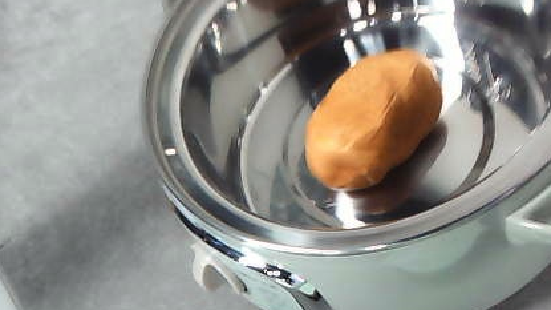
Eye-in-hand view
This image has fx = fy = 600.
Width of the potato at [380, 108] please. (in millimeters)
roughly 60 mm
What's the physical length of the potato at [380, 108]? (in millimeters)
roughly 91 mm
